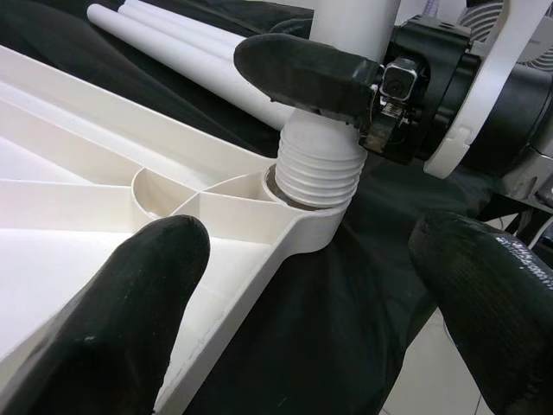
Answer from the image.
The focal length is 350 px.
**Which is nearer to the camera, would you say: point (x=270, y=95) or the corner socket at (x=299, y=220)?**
Point (x=270, y=95), it seems.

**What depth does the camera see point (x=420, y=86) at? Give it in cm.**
13.5cm, roughly.

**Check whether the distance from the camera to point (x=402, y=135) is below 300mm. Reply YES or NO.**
YES

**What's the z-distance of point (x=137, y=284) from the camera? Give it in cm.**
The camera is 6.3cm from point (x=137, y=284).

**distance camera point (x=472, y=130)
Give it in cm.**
13.1cm, roughly.

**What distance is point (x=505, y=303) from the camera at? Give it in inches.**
Roughly 2.5in from the viewpoint.

